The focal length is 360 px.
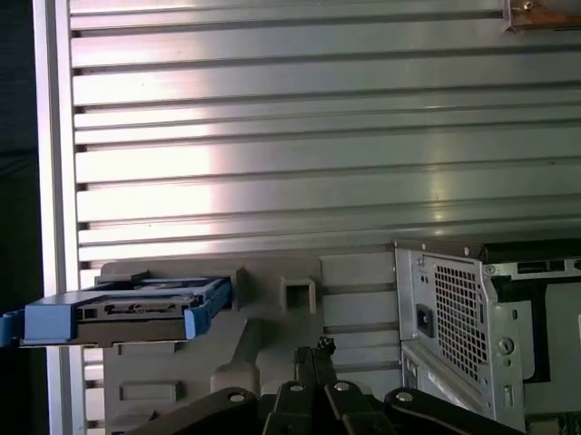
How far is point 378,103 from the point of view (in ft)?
1.192

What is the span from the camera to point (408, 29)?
0.366 meters

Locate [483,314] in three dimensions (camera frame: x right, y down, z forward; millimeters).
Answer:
(109, 52, 200)

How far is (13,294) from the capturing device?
1.101m

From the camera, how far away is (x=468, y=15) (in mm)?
369

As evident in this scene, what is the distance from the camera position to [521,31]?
0.369 metres

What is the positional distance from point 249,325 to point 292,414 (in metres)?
0.242

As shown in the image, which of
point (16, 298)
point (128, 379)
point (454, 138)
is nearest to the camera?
point (128, 379)

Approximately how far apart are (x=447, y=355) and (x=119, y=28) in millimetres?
427

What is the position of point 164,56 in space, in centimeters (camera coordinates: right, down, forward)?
(-12.7, -16.7, 36.0)

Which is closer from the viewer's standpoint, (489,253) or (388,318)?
(489,253)

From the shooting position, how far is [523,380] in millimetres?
193

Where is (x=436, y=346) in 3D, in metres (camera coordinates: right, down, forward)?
(0.121, 0.104, 0.295)

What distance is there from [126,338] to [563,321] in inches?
9.92

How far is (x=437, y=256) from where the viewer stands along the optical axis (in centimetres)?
28.0

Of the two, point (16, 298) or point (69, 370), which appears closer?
point (69, 370)

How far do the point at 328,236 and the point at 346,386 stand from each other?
0.248m

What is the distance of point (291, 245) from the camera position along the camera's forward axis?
0.358 metres

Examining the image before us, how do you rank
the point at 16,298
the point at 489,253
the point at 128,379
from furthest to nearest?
the point at 16,298, the point at 128,379, the point at 489,253

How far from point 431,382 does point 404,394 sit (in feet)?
0.626

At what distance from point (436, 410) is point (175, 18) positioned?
1.312 ft

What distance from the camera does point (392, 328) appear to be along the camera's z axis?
35.8cm
